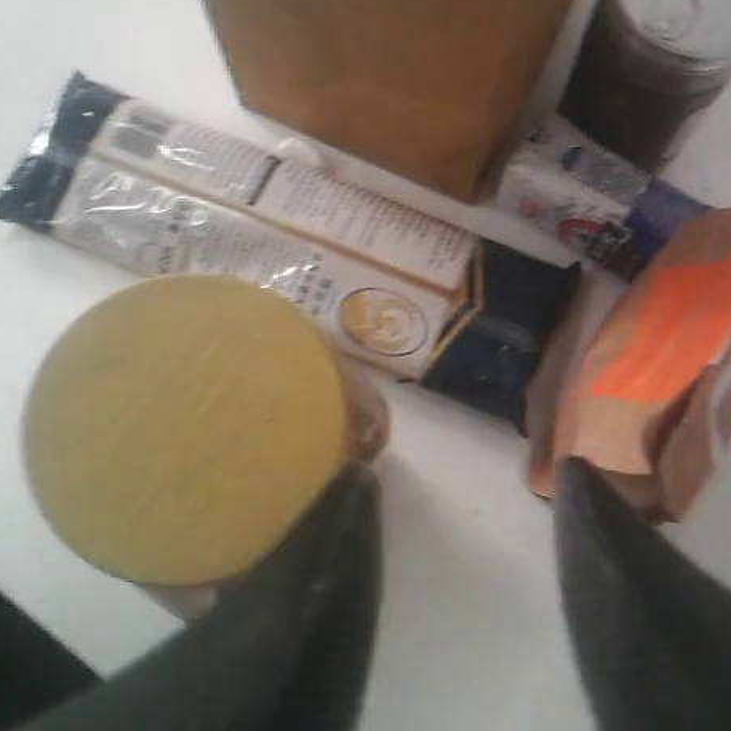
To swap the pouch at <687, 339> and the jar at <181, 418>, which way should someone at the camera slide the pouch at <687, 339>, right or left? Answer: Left
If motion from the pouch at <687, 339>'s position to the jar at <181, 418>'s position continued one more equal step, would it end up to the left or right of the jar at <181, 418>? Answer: Left
